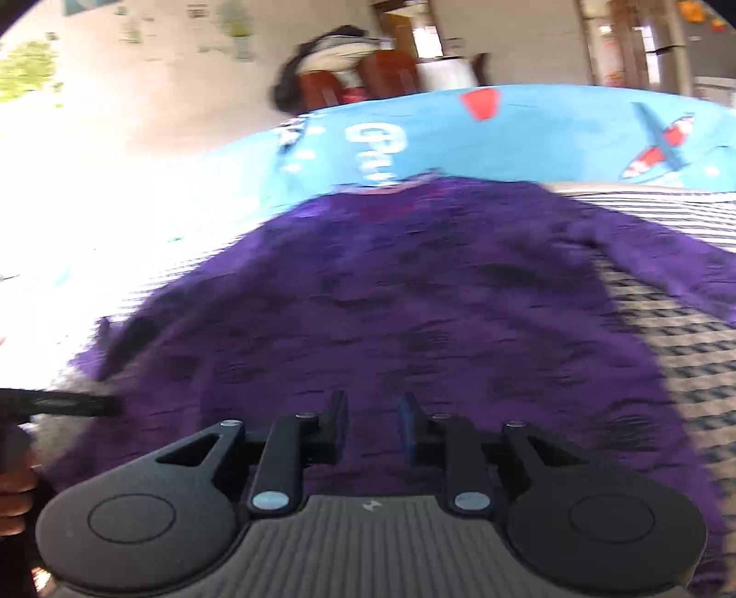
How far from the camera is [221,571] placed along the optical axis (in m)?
0.04

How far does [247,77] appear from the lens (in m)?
1.46

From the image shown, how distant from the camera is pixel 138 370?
289 mm

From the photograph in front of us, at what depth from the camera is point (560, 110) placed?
1.277 ft

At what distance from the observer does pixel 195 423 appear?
0.23 m

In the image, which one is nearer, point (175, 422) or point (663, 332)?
point (663, 332)

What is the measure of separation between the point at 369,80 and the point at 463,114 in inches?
55.69

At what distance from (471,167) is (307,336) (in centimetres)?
36.3

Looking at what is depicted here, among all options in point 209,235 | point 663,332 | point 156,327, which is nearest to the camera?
point 663,332

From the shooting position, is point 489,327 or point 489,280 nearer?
point 489,327

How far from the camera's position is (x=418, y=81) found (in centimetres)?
144.4

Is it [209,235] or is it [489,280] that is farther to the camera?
[209,235]

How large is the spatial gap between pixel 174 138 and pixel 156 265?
101.8 cm

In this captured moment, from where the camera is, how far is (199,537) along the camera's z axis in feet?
0.14

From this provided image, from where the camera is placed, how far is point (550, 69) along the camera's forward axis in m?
2.65

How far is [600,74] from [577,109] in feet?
13.62

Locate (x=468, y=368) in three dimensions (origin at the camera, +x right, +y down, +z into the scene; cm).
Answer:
(6.3, 3.1, 21.4)

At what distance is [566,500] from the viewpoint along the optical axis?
5.0 centimetres

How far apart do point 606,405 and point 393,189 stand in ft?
1.38

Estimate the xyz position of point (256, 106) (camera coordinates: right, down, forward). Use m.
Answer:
(-0.638, -1.196, 1.571)

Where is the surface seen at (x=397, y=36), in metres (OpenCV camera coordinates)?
(0.337, -3.528, 3.170)

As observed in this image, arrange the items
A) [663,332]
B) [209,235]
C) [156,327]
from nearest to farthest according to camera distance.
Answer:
1. [663,332]
2. [156,327]
3. [209,235]

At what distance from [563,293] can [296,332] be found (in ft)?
0.76
